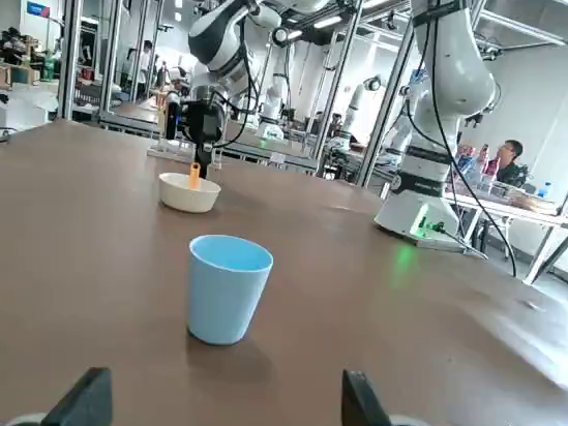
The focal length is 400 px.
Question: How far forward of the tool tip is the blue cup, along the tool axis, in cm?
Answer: around 19.3 cm

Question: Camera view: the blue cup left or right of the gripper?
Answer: left

